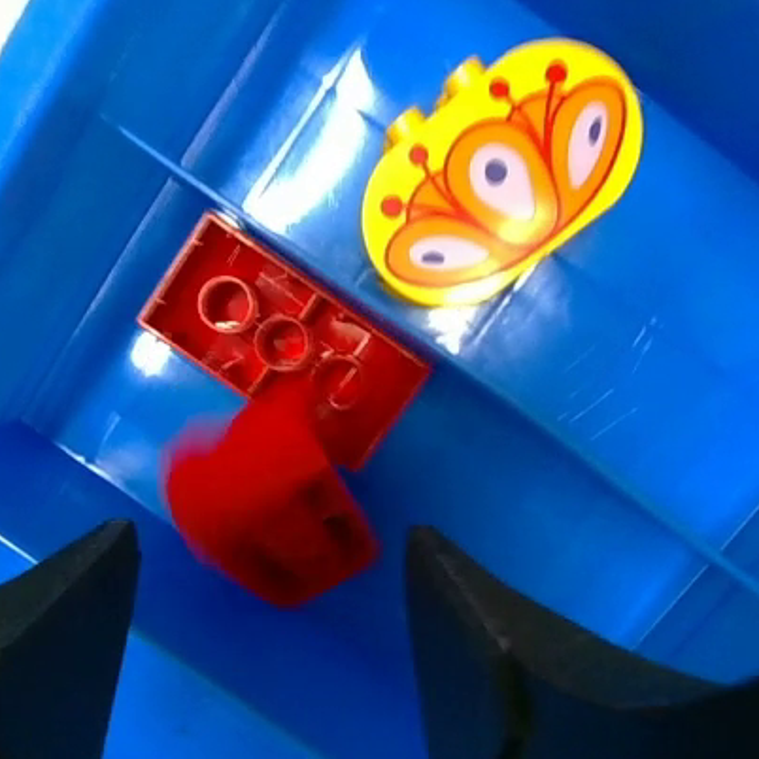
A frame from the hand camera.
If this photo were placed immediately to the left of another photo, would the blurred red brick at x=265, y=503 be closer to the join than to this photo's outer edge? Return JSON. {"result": "no"}
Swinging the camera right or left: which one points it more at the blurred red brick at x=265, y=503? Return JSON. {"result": "left"}
